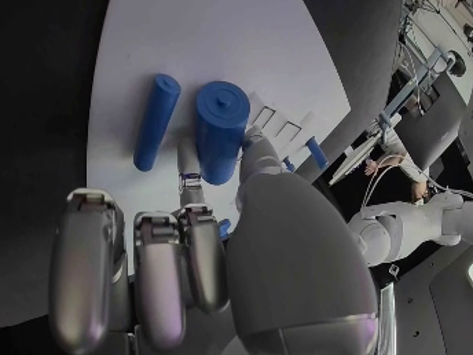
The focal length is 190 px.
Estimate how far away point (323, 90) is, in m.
0.197
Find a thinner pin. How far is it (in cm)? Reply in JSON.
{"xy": [156, 120], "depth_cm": 9.0}
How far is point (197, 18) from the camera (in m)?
0.075
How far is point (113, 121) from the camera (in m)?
0.089
